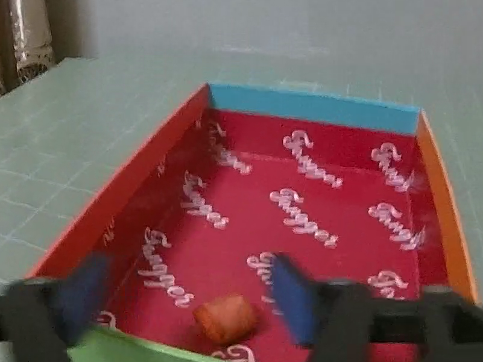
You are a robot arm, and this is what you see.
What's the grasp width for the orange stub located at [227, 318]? 2.5 cm
